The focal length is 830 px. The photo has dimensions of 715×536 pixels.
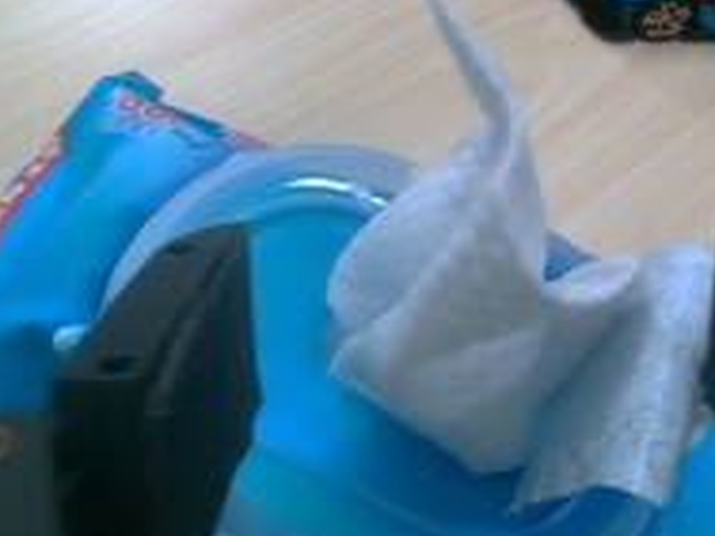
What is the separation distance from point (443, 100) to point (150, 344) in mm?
224

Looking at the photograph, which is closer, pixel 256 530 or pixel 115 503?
pixel 115 503

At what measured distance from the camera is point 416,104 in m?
0.283

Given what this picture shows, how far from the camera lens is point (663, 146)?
27.7 centimetres

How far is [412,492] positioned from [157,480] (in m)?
0.073

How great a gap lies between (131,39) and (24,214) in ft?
0.431

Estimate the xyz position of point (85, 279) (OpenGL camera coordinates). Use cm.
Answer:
(-5.2, -0.2, -16.4)

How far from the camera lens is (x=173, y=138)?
0.173 m

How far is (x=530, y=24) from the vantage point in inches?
12.05

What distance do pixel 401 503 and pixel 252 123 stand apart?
0.558ft

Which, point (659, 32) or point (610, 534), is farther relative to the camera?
point (659, 32)

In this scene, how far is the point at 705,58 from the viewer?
29.9 cm

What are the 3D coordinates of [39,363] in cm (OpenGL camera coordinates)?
(-5.9, -1.8, -15.9)

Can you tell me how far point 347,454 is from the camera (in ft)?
0.463

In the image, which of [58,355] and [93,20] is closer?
[58,355]

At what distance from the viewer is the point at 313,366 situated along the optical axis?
0.148 meters

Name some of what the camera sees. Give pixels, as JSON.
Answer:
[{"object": "white wipe", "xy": [473, 268]}]

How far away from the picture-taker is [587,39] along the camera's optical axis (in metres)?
0.303
